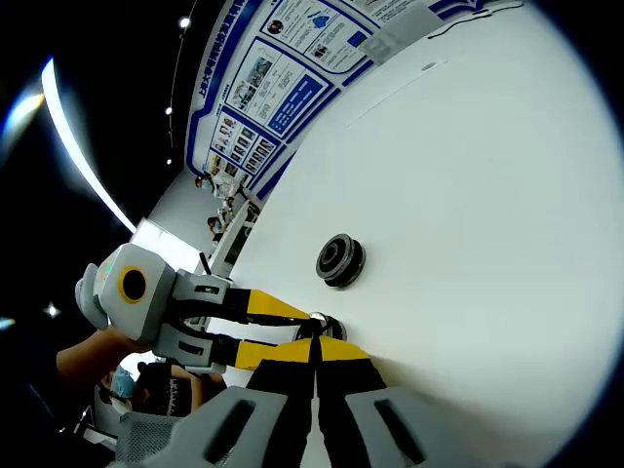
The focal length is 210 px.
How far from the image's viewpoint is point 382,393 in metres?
0.053

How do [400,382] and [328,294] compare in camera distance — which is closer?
[400,382]

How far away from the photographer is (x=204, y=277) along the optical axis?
15.9 centimetres

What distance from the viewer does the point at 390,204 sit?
0.563 feet

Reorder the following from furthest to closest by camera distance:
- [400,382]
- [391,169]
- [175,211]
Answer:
[175,211], [391,169], [400,382]

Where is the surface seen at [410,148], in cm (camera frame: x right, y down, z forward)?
(10.0, -9.8, 18.5)

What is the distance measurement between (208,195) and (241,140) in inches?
68.14

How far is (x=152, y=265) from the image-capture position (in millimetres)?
130

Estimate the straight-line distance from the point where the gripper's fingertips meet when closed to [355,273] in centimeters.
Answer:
5.6

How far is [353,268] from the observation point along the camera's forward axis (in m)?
0.156

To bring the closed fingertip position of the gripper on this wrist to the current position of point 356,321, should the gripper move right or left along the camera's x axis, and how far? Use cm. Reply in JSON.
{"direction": "right", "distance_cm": 2.4}

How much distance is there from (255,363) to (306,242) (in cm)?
18.2

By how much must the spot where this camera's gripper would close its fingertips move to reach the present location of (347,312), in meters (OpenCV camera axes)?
(0.020, -0.009, 0.022)

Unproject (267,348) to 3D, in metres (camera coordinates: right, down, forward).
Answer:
(-0.031, 0.070, 0.119)

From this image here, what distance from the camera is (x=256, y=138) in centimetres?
272.1

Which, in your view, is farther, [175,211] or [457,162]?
[175,211]

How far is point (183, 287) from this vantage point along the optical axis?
15.1 centimetres

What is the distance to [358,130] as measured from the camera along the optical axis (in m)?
0.359

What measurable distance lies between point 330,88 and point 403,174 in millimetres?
2270

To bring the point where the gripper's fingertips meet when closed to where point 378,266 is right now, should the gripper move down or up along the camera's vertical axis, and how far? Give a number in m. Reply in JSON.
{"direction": "up", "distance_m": 0.043}

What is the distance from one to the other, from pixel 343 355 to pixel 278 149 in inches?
124.15

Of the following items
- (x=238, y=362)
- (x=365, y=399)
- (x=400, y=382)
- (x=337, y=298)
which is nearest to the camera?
(x=365, y=399)

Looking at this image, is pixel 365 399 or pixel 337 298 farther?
pixel 337 298

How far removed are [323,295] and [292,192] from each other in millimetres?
371

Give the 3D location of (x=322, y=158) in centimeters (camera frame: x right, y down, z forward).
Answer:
(1.4, -19.4, 45.4)

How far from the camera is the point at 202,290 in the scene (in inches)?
6.10

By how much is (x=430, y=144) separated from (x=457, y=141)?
3.3cm
